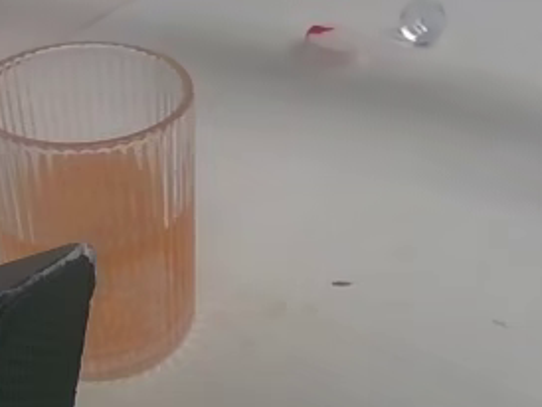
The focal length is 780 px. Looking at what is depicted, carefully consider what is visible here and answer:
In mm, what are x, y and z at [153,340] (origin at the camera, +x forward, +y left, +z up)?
(264, 39, -46)

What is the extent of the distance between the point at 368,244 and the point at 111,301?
0.124 m

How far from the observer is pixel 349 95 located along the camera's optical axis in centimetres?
43.1

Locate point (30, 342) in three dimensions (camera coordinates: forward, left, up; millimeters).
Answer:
(80, 24, -14)

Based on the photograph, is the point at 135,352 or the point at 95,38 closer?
the point at 135,352

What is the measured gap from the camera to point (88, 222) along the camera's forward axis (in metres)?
0.228

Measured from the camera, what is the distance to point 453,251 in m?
0.326

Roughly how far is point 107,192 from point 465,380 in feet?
0.450

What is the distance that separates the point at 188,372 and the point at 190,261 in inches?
1.48

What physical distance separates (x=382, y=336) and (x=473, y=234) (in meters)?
0.078

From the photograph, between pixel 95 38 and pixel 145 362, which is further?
pixel 95 38

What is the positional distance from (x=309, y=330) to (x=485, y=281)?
77mm

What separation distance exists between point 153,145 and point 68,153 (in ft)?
0.082

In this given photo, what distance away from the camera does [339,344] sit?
0.281 metres

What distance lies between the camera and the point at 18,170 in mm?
220

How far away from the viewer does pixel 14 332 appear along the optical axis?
7.6 cm

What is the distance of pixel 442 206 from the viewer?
35.2 cm

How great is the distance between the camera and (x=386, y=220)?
34.2 cm

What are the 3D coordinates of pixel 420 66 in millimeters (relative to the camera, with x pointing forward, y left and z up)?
(465, -89, 82)

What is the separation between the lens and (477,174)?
0.374 metres
